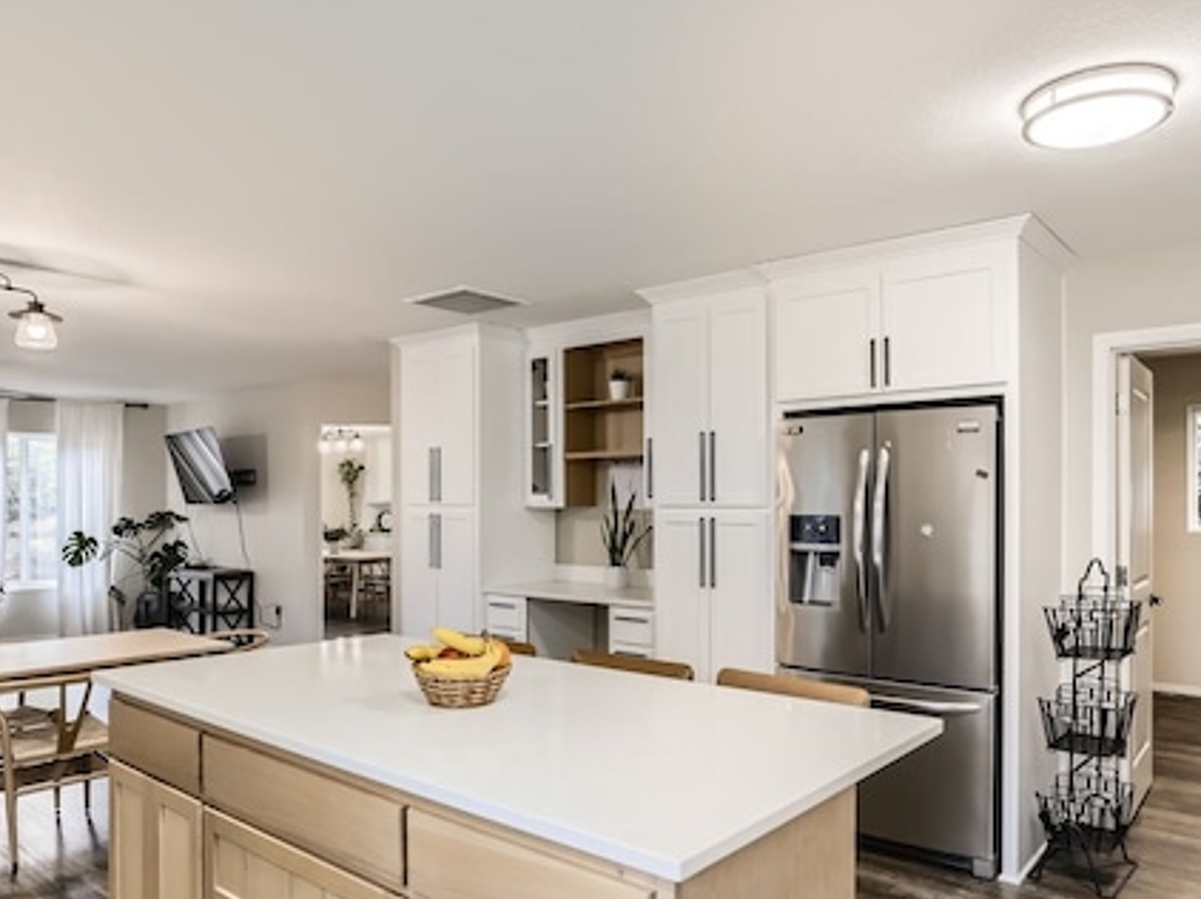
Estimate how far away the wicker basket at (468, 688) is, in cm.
211.3
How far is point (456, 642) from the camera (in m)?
2.189
